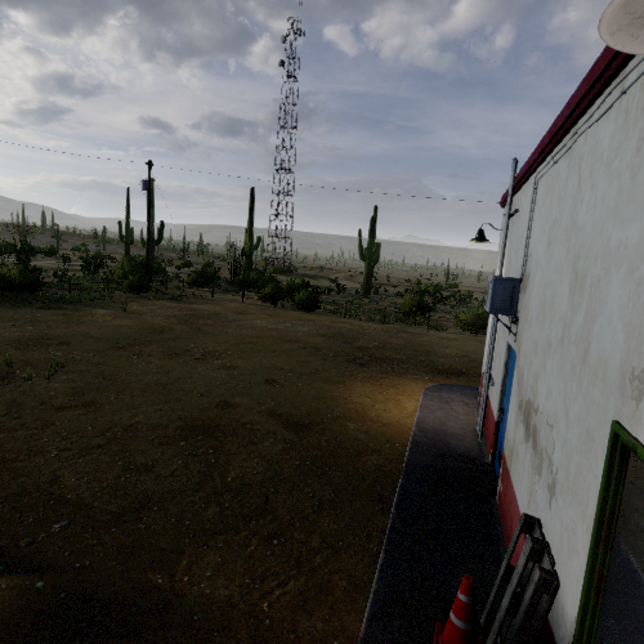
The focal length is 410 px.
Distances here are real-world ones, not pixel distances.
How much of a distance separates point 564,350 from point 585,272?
71cm

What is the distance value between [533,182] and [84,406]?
29.4 feet

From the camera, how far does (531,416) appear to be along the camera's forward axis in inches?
179

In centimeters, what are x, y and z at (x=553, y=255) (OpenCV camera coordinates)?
(243, -70, 437)

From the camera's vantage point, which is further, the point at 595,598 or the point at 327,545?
the point at 327,545

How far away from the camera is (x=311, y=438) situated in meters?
7.70

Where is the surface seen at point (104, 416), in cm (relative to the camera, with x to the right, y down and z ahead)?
(-415, 180, 783)

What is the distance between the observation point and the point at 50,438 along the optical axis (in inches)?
266

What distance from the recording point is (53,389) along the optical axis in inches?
350

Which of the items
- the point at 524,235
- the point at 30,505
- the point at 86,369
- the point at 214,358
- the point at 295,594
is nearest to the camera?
the point at 295,594

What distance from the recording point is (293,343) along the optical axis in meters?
15.6

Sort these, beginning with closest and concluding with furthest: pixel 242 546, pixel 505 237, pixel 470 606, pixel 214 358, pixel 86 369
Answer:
pixel 470 606
pixel 242 546
pixel 505 237
pixel 86 369
pixel 214 358

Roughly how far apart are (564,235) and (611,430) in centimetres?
227

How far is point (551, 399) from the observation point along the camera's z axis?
380 centimetres

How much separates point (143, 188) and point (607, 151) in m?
29.6

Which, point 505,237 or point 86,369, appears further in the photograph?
point 86,369

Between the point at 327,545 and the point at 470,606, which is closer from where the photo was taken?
the point at 470,606

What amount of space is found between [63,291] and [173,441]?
2027 centimetres

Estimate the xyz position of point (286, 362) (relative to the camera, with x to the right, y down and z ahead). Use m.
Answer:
(-1.10, 1.23, 12.61)

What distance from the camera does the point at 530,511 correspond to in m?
4.13

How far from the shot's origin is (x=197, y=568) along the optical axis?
436 cm

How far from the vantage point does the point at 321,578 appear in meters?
4.43

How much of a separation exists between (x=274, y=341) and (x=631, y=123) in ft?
44.4
